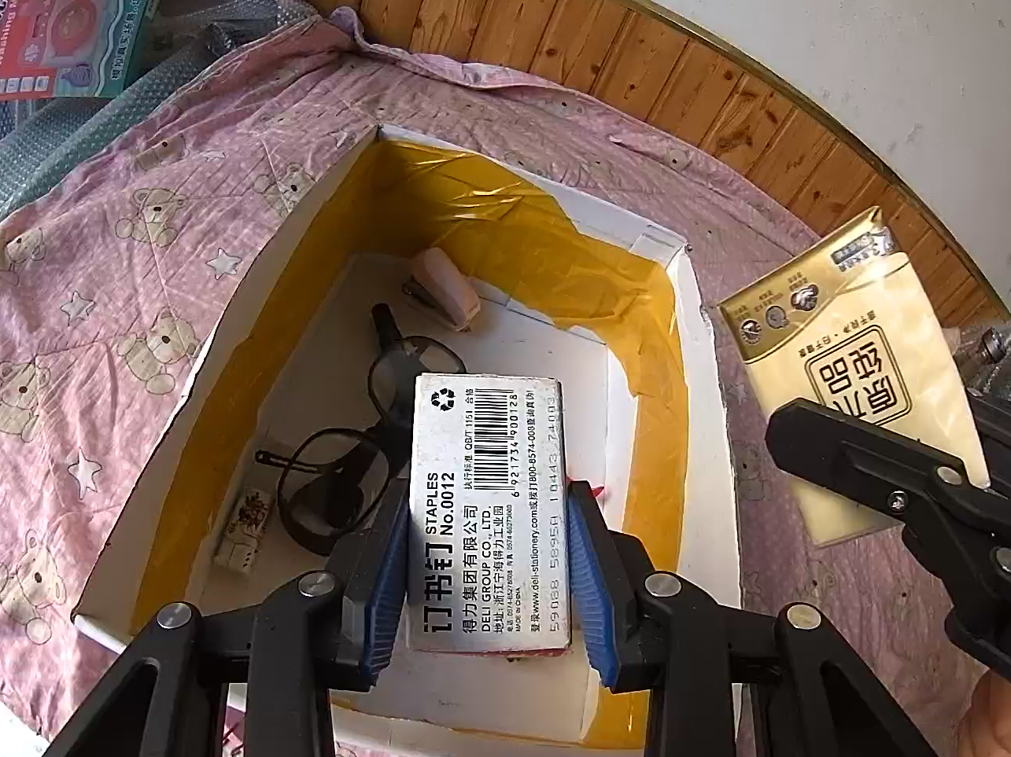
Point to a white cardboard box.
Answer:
(712, 464)
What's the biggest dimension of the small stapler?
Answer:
5.7 cm
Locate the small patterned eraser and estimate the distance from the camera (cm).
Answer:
(249, 519), 21.3 cm
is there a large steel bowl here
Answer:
no
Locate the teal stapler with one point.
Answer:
not in the image
